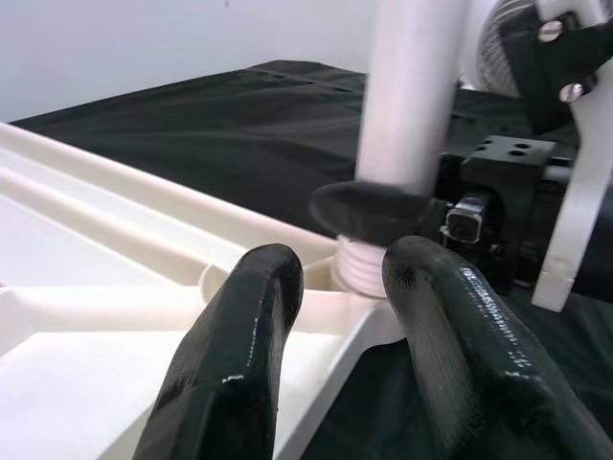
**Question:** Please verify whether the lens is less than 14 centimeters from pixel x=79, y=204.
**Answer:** no

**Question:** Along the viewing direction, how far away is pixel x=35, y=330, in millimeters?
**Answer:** 218 millimeters, roughly.

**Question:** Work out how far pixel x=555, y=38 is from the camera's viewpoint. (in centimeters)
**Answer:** It's roughly 11.8 centimeters from the lens.

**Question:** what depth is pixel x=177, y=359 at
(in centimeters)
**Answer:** About 6.3 centimeters.

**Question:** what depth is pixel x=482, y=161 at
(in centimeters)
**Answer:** It's about 14.3 centimeters away.

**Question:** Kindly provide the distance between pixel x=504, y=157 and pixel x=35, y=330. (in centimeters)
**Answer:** I'd say 25.3 centimeters.

